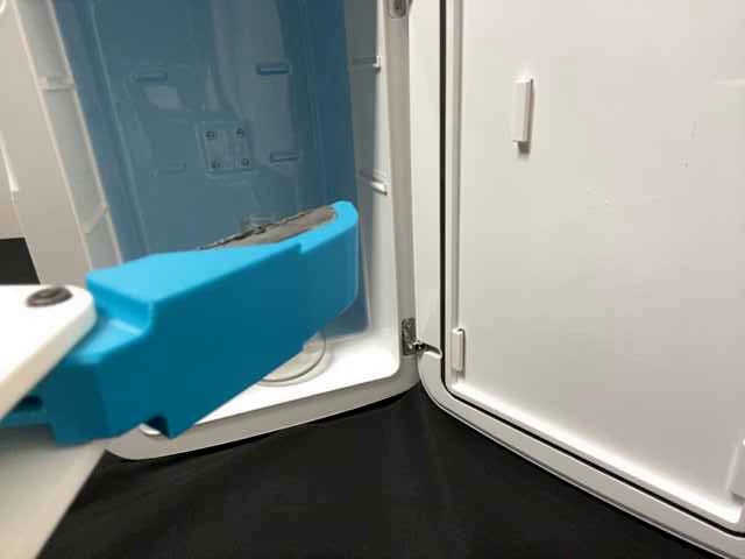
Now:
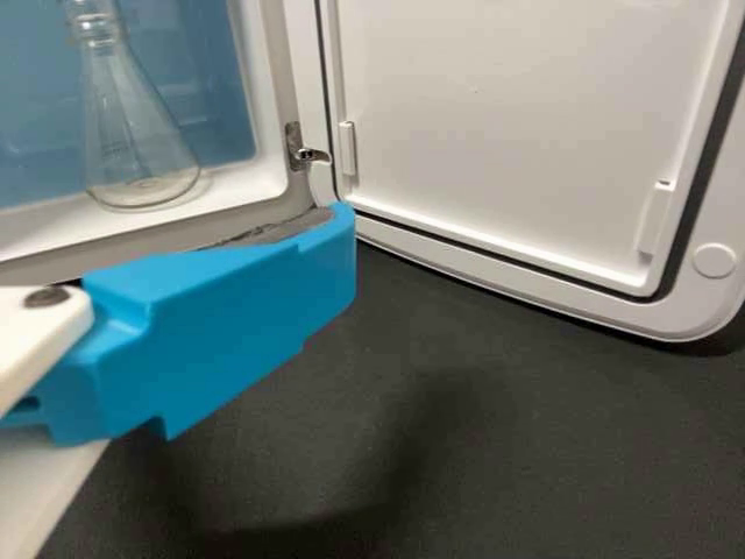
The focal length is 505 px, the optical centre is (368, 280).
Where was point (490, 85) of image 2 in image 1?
[590, 332]
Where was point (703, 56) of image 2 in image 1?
out of view
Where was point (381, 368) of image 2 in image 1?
out of view
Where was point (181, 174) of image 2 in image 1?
[311, 349]
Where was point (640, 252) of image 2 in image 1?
[733, 493]
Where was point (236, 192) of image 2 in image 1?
[354, 368]
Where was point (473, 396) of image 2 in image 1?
out of view
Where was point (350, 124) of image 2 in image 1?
[462, 331]
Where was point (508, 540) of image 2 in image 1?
out of view
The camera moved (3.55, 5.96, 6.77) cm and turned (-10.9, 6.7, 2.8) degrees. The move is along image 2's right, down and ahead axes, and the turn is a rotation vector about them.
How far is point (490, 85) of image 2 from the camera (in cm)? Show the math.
Match in image 1: (590, 332)
Lens distortion: small
With the camera's turn undone = (590, 332) rotated by (10.9, -6.7, -2.8) degrees = (523, 226)
Parallax in y = 226 - 85 = 141 px
Pixels from centre = 226 - 280 = -54 px
Depth = (focal length * move down - pixels from centre * move ahead) / parallax = (505 * 5.96 - (-54) * 6.77) / 141 = (3009.8 - (-365.58)) / 141 = 3375.38 / 141 = 23.9 cm
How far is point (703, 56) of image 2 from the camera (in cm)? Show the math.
Match in image 1: out of view, so can't triangulate
Depth by eye ≈ 18.5 cm
